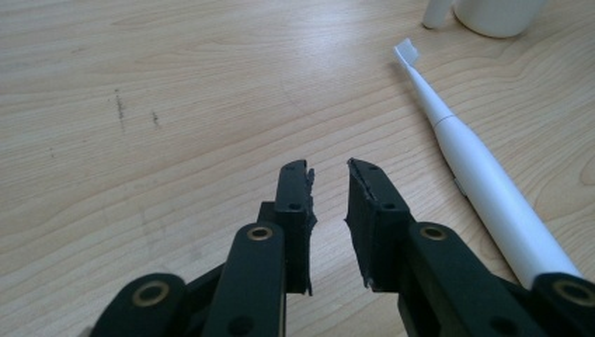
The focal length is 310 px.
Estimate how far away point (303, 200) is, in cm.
8.1
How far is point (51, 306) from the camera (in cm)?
14.4
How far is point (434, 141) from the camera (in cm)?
21.2
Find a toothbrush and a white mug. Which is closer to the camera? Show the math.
Toothbrush: pixel (532, 250), depth ~ 15.7 cm
White mug: pixel (498, 17), depth ~ 26.3 cm
Compare the depths: 15.7 < 26.3
Closer to the camera: toothbrush
